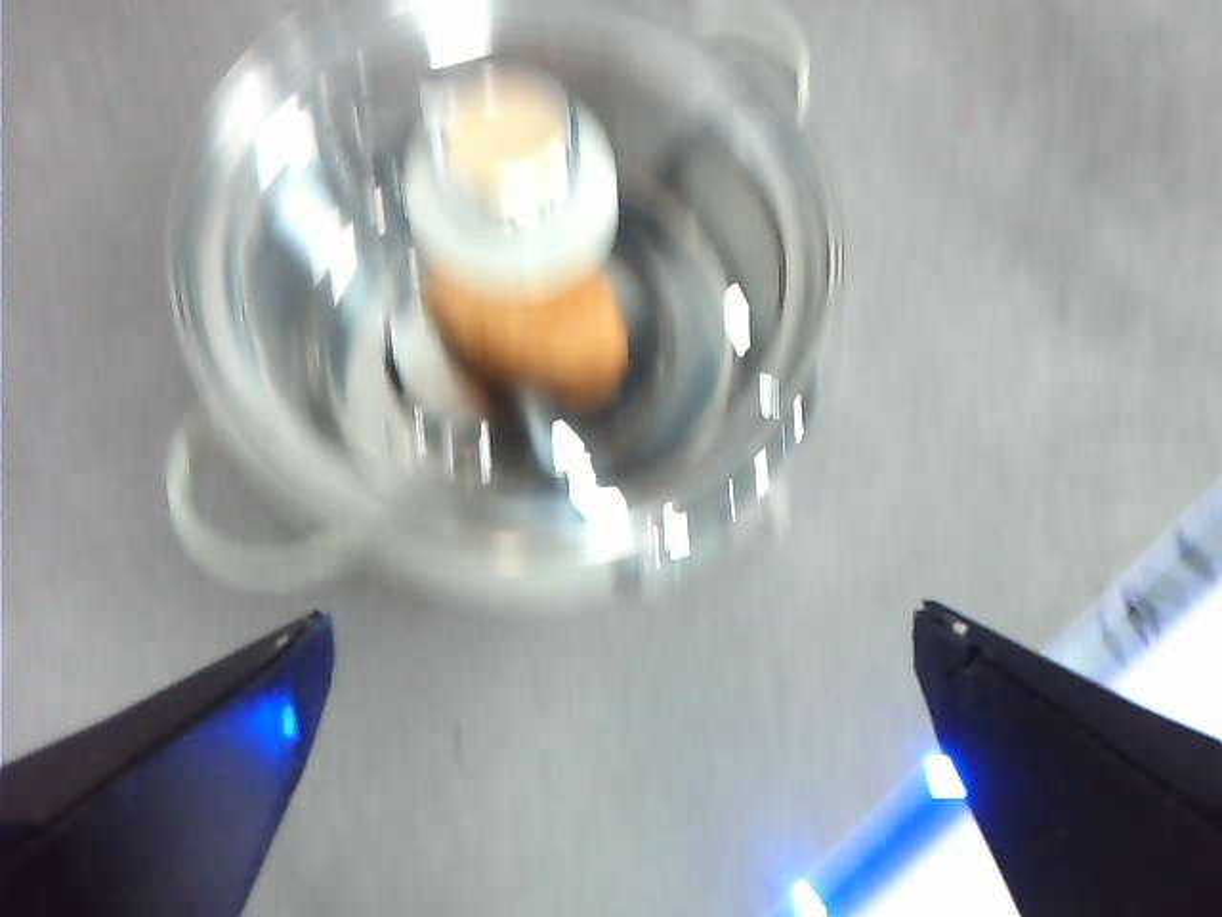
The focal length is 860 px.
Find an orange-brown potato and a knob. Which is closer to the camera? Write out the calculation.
Orange-brown potato: pixel (537, 335), depth ≈ 35.3 cm
Knob: pixel (510, 176), depth ≈ 26.1 cm
Depths: 26.1 < 35.3
Closer: knob
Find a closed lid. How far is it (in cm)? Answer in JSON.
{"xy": [716, 287], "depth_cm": 41.5}
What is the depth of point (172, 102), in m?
0.483
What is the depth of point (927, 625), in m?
0.107
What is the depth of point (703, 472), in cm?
30.4
